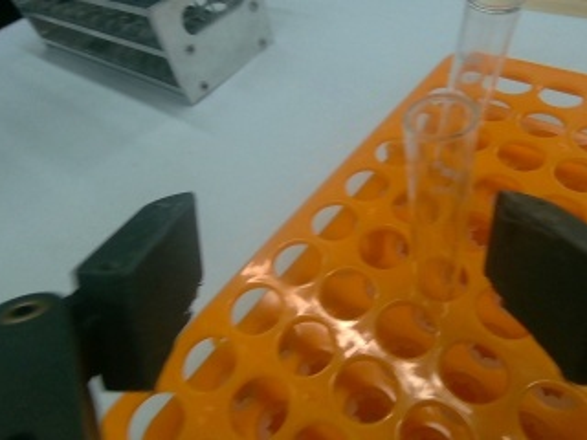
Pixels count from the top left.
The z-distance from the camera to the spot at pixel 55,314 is 64 mm.
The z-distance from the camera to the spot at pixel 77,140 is 315 mm.
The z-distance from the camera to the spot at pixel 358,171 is 168 mm.
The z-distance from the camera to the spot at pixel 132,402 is 127 mm.
